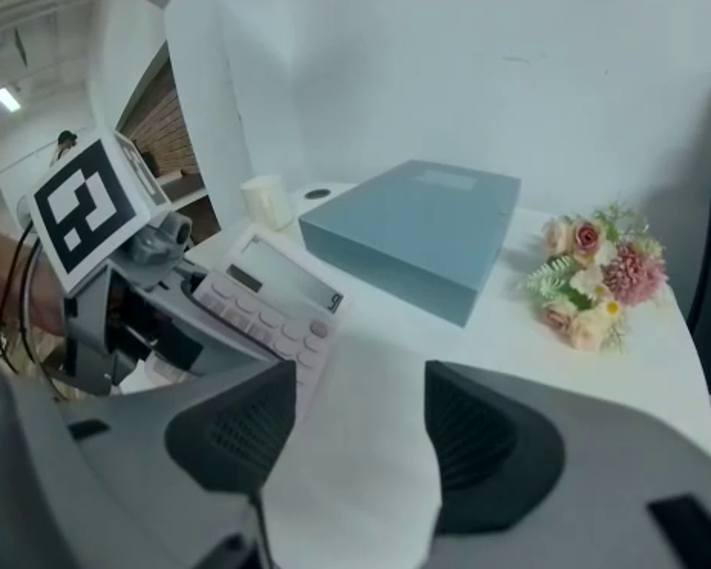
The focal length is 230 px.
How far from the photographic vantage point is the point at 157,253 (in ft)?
0.359

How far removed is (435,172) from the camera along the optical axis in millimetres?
389

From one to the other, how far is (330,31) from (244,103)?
0.949 ft

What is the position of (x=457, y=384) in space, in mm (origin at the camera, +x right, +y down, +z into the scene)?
(36, 36, 77)

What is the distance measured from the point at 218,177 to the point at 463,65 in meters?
0.814

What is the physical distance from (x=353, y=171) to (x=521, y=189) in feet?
1.456

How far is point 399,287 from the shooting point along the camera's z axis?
25.6 centimetres

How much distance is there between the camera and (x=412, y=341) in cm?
22.8

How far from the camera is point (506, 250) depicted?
1.001 feet

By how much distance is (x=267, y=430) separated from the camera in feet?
0.259

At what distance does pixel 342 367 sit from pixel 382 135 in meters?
0.533

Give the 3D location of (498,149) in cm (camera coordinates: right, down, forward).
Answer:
(30.4, -27.3, 38.2)

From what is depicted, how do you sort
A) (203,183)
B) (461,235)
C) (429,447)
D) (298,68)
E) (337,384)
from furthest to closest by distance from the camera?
1. (203,183)
2. (298,68)
3. (461,235)
4. (337,384)
5. (429,447)

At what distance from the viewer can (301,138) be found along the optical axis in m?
0.628

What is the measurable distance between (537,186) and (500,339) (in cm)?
39.7

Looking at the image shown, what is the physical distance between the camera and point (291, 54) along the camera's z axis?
44.4 centimetres

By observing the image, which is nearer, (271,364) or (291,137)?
(271,364)

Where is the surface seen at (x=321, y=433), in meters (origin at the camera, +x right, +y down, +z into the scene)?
(-0.028, 0.122, 0.176)

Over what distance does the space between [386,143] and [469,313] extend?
48.3 cm

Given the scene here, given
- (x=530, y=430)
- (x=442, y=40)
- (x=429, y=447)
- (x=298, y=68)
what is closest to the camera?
(x=530, y=430)

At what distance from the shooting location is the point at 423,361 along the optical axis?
210mm

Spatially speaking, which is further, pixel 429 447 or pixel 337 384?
pixel 337 384

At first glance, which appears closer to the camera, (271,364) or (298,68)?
(271,364)
